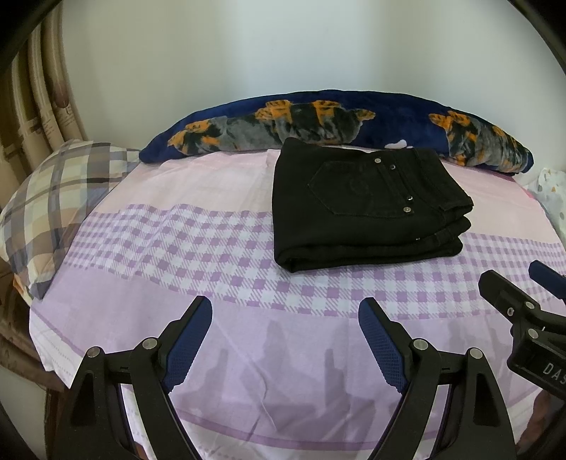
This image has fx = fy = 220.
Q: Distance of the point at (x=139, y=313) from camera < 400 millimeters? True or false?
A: True
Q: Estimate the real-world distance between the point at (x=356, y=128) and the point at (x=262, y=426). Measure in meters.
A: 0.478 meters
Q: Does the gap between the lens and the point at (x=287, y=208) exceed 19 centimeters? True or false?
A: True
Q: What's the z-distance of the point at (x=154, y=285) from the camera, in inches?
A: 9.2 inches
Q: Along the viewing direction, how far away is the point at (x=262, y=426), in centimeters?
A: 13.2 centimeters
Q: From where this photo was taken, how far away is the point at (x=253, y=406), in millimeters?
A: 147 millimeters
